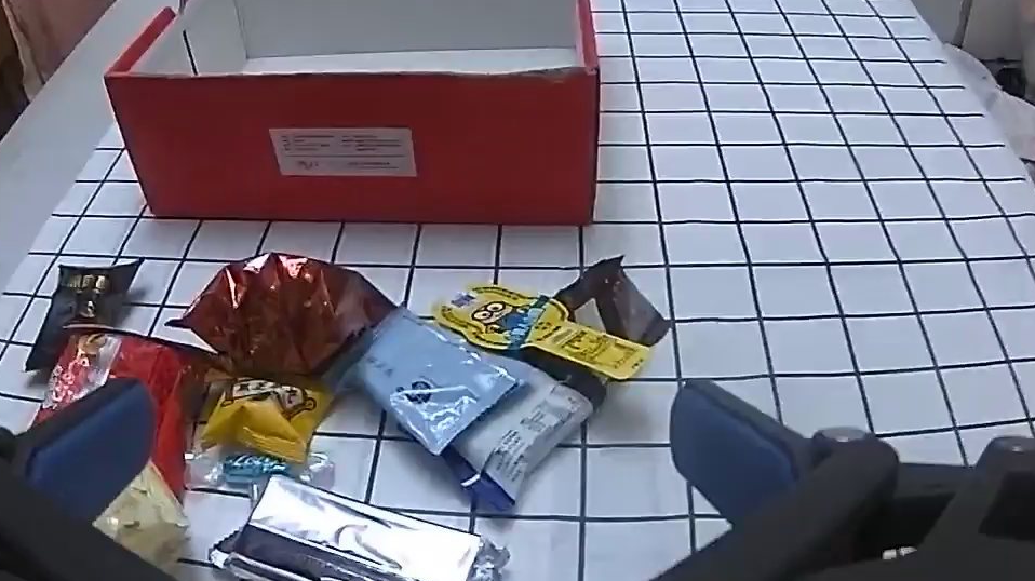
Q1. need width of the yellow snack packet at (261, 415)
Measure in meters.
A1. 0.05 m

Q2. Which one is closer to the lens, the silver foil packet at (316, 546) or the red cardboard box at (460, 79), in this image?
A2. The silver foil packet

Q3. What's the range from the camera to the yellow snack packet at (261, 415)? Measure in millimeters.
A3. 352 mm

